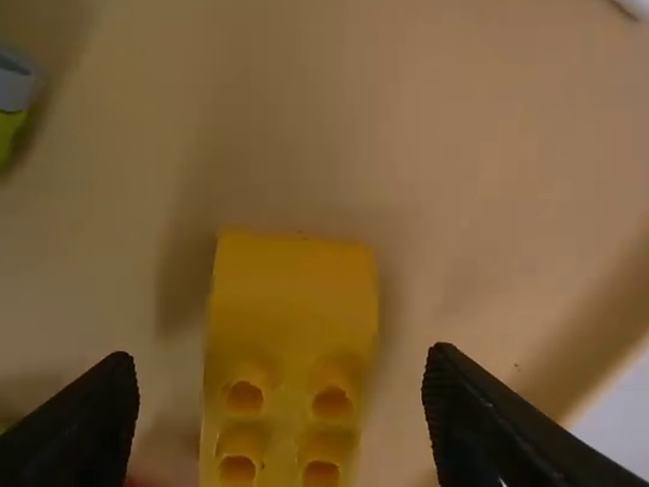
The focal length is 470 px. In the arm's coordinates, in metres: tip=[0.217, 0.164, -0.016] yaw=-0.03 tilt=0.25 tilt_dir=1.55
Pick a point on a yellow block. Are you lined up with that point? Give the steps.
Yellow block: pixel (295, 301)
Where the gripper would land: (281, 373)
Error right in the picture ≈ 0.002 m
Error up in the picture ≈ 0.018 m
Picture right, in the arm's axes = (cos(yaw), sin(yaw)) = (cos(-0.03), sin(-0.03)) = (1.000, -0.030)
Picture up, in the arm's axes = (-sin(yaw), cos(yaw)) = (0.030, 1.000)
Move = error right · picture right + error up · picture up = 0.002 · (1.000, -0.030) + 0.018 · (0.030, 1.000) = (0.003, 0.018) m
New position = tip + move = (0.217, 0.164) + (0.003, 0.018) = (0.220, 0.182) m
Length of the move = √(0.003² + 0.018²) = 0.018 m
Lined up (within 0.02 m)? 0.018 < 0.02, so yes
